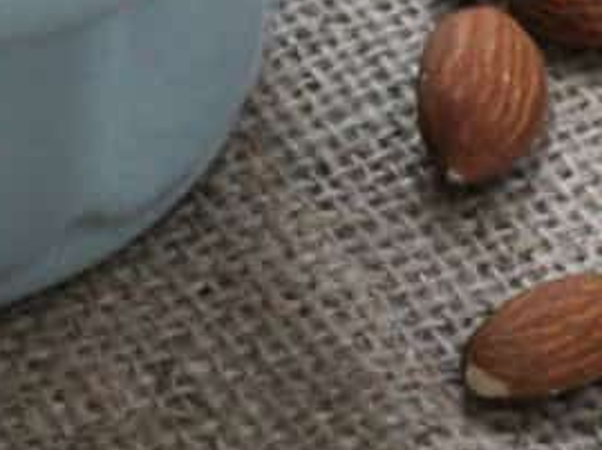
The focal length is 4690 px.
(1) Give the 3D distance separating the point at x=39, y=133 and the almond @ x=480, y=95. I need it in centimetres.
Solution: roughly 5.5 centimetres
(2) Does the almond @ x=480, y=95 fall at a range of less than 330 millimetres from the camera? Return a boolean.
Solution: false
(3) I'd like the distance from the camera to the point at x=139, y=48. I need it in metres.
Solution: roughly 0.399 metres
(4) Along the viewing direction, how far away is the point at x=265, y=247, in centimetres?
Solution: roughly 42.4 centimetres
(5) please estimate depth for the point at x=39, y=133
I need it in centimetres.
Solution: roughly 39.7 centimetres
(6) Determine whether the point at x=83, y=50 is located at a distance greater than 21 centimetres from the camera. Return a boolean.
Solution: true
